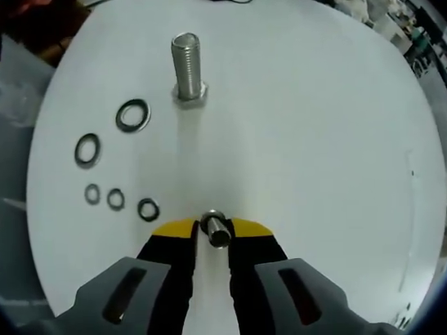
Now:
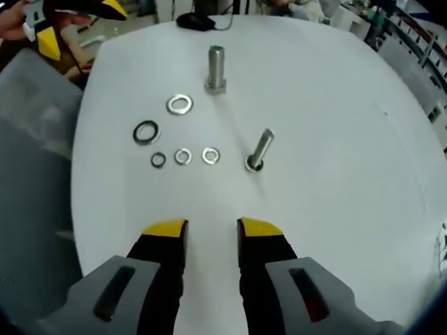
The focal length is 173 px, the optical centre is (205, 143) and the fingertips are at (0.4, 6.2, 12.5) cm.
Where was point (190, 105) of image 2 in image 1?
[148, 119]
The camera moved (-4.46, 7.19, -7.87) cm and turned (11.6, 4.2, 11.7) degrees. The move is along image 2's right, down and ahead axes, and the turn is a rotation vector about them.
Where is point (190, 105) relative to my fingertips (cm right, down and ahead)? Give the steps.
Same point in image 1: (148, 119)
Lens distortion: small
Without the rotation = (148, 119) rotated by (-11.6, -4.2, -11.7) degrees = (133, 167)
Parallax in y = 167 − 105 = 62 px
Pixels from centre = 167 − 143 = 24 px
Depth = (focal length × move down − pixels from centre × move ahead) ÷ parallax = (173 × 7.19 − 24 × (-7.87)) ÷ 62 = (1243.87 − (-188.88)) ÷ 62 = 1432.75 ÷ 62 = 23.1 cm
Right of the camera = (x − centre x) × depth ÷ focal length = (190 − 205) × 23.1 ÷ 173 = -2.0 cm
Down from the camera = (y − centre y) × depth ÷ focal length = (105 − 143) × 23.1 ÷ 173 = -5.1 cm
Offset = (right, down, depth) − fingertips = (-2.0, -5.1, 23.1) − (0.4, 6.2, 12.5) = (-2.4, -11.3, 10.6) cm
Would the fingertips close on that exact spot? no
